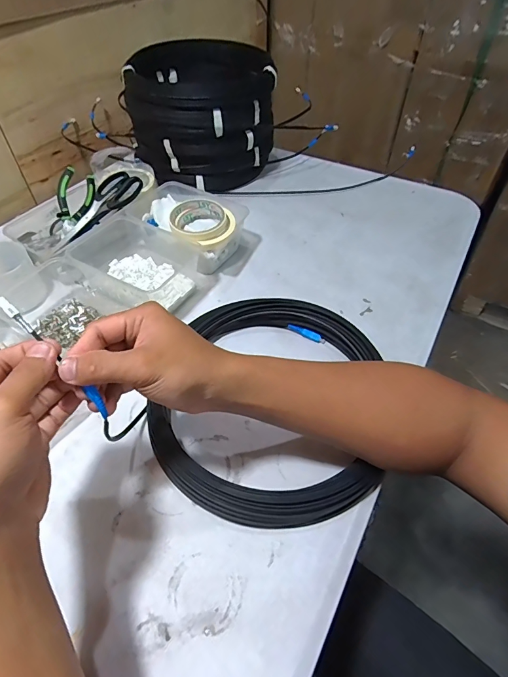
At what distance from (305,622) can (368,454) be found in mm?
147

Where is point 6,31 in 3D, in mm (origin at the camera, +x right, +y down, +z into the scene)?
(-452, -560, 692)

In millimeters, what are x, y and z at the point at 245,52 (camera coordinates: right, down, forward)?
(-17, -548, 725)

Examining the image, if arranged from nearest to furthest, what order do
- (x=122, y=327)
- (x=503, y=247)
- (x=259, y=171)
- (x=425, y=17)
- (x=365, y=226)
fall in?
(x=122, y=327) → (x=365, y=226) → (x=259, y=171) → (x=425, y=17) → (x=503, y=247)

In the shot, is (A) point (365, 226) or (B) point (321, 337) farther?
(A) point (365, 226)

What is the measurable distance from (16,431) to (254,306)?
350 millimetres

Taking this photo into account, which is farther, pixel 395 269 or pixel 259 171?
pixel 259 171

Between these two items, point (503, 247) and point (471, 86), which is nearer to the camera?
point (471, 86)

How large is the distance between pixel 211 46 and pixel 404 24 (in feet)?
2.054

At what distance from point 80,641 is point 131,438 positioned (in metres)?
0.180

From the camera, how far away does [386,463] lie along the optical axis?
344 mm

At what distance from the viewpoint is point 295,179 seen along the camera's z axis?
2.677 feet

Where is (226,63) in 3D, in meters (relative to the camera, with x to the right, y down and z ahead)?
(-0.055, -0.547, 0.752)

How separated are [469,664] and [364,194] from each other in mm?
718

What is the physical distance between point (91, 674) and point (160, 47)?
95.3 cm

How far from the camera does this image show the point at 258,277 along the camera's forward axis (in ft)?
1.977

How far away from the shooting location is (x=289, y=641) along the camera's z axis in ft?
1.004

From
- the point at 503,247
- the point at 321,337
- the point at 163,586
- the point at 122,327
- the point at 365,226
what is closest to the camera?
the point at 122,327

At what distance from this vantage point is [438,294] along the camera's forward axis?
21.98 inches

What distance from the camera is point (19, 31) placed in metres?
0.708

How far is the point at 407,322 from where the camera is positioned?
536mm

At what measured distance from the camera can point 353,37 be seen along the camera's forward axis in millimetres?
1113

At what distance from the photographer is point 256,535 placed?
36.0 centimetres
